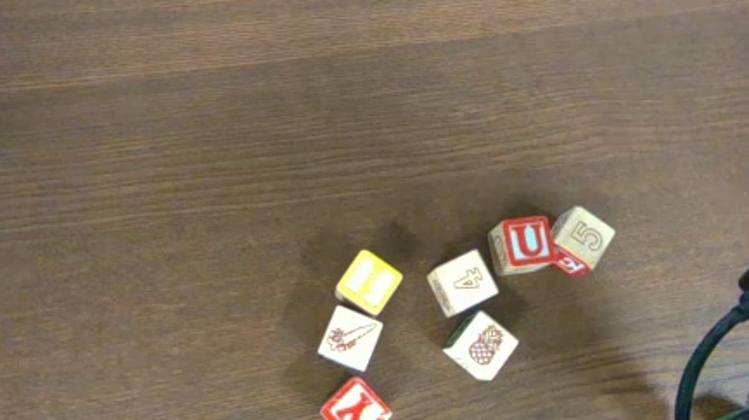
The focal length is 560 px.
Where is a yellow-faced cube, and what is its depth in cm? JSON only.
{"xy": [372, 277], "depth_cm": 33.8}
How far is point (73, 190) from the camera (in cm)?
36.6
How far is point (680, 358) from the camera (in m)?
0.377
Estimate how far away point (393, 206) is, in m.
0.382
